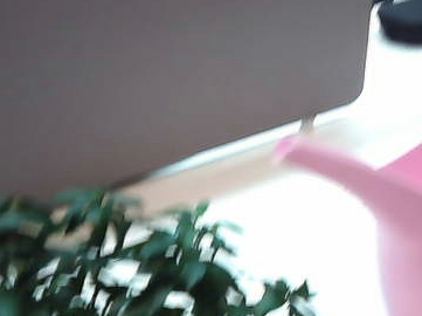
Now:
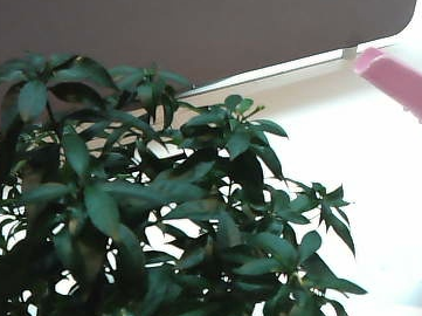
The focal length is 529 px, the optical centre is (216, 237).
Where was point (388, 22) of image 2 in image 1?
[342, 93]
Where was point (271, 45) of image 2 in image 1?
[231, 123]
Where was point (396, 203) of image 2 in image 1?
[368, 271]
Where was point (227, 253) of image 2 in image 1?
out of view
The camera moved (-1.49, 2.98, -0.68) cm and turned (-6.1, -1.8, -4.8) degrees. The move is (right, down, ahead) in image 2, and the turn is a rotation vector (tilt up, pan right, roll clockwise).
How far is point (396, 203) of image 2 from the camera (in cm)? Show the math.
In image 1: (368, 271)
Lens distortion: small
With the camera's turn undone = (368, 271) rotated by (6.1, 1.8, 4.8) degrees = (385, 228)
Shift in y = 228 − 203 = 25 px
Pixels from centre = 228 − 237 = -9 px
Depth = (focal length × move down − pixels from centre × move ahead) ÷ shift = (529 × 2.98 − (-9) × (-0.68)) ÷ 25 = (1576.42 − 6.12) ÷ 25 = 1570.3 ÷ 25 = 62.8 cm
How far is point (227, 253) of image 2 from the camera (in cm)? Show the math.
In image 1: out of view, so can't triangulate
Depth by eye ≈ 21.2 cm
